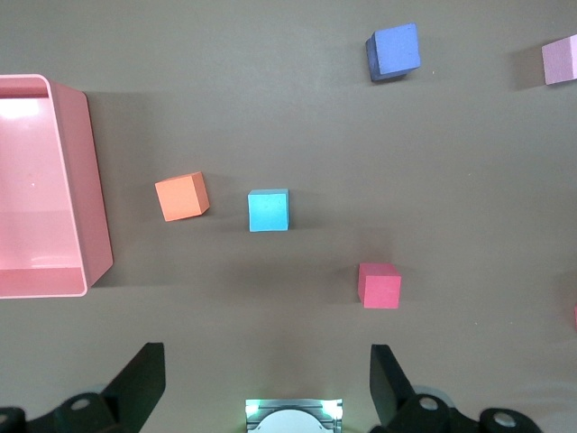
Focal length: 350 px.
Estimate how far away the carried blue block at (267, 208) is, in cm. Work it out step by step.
Real size ≈ 6.4 cm
Opposite edges: (267, 190), (269, 230)
Size in pixels = sqrt((269 - 267)^2 + (230 - 190)^2) = 40 px
Distance = focal length * real size / size in pixels = 350 * 6.4 / 40 = 56.0 cm
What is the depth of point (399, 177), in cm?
59.2
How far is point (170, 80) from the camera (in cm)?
55.6
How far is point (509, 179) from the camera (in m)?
0.592
